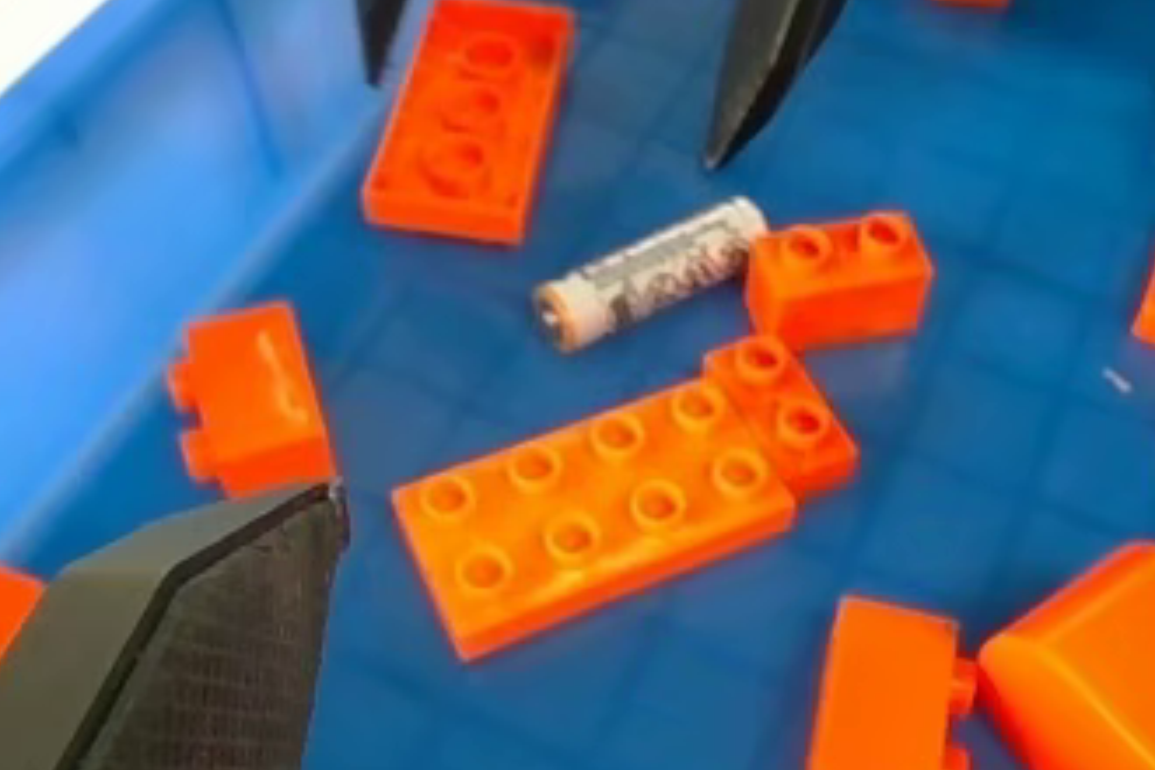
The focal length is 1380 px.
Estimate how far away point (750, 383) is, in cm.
23.7
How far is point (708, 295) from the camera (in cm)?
26.2
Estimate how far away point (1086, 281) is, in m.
0.269
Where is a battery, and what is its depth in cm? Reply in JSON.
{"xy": [698, 253], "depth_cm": 25.5}
